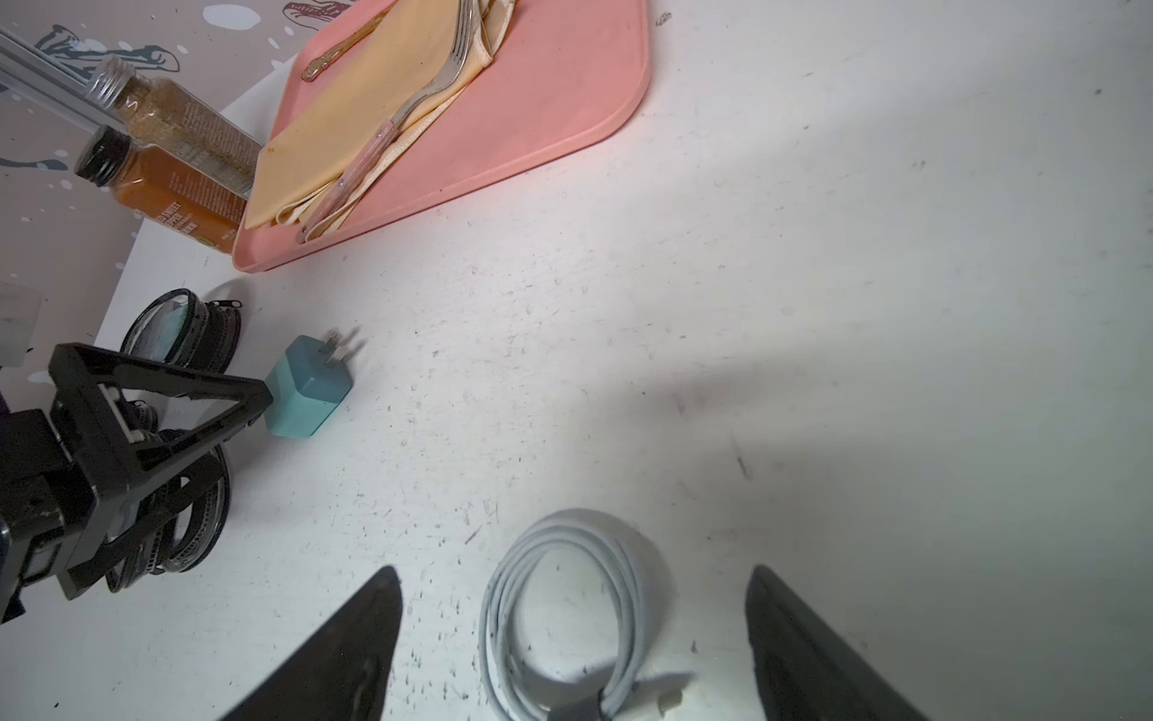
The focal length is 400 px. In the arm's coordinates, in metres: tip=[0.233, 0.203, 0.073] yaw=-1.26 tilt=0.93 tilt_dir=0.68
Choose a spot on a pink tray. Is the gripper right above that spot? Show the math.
Pink tray: pixel (562, 86)
Spot straight below the gripper: (652, 567)
Error right in the image ≈ -0.036 m
Error up in the image ≈ 0.245 m
Image right, in the arm's axes = (cos(yaw), sin(yaw)) = (cos(-1.26), sin(-1.26)) = (0.306, -0.952)
Image up, in the arm's axes = (-sin(yaw), cos(yaw)) = (0.952, 0.306)
Move = error right · image right + error up · image up = -0.036 · (0.306, -0.952) + 0.245 · (0.952, 0.306) = (0.222, 0.109) m
Goal = tip + move = (0.233, 0.203) + (0.222, 0.109) = (0.455, 0.312) m
Distance to move = √(0.222² + 0.109²) = 0.247 m
Lined up (within 0.02 m)? 0.247 ≥ 0.02, so no
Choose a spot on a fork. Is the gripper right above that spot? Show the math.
Fork: pixel (366, 161)
Spot straight below the gripper: (652, 567)
Error right in the image ≈ -0.195 m
Error up in the image ≈ 0.250 m
Image right, in the arm's axes = (cos(yaw), sin(yaw)) = (cos(-1.26), sin(-1.26)) = (0.306, -0.952)
Image up, in the arm's axes = (-sin(yaw), cos(yaw)) = (0.952, 0.306)
Move = error right · image right + error up · image up = -0.195 · (0.306, -0.952) + 0.250 · (0.952, 0.306) = (0.178, 0.262) m
Goal = tip + move = (0.233, 0.203) + (0.178, 0.262) = (0.411, 0.465) m
Distance to move = √(0.178² + 0.262²) = 0.317 m
Lined up (within 0.02 m)? 0.317 ≥ 0.02, so no
